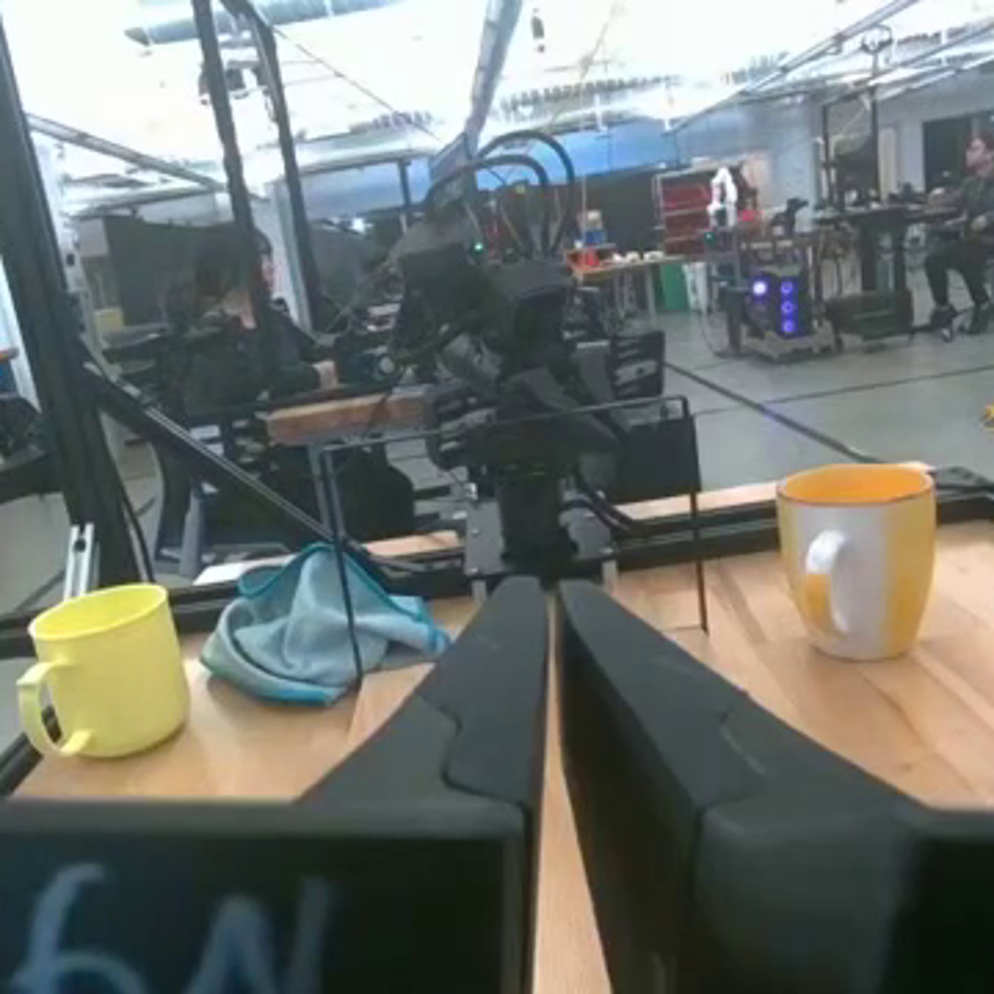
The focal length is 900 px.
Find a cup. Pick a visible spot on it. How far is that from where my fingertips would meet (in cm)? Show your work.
Where the fingertips would meet: pixel (541, 651), depth ≈ 10.9 cm
Cup: pixel (857, 509), depth ≈ 51.2 cm
Forward = object depth − fingertip depth = 51.2 − 10.9 = 40.3 cm
Right of the fingertips ≈ 22.0 cm
Down from the fingertips ≈ -1.2 cm
Distance = √(forward² + right² + down²) = √(40.3² + 22.0² + (-1.2)²) = 45.9 cm
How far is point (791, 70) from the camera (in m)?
4.69
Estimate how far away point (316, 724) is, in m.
0.56
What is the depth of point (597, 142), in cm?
464.8
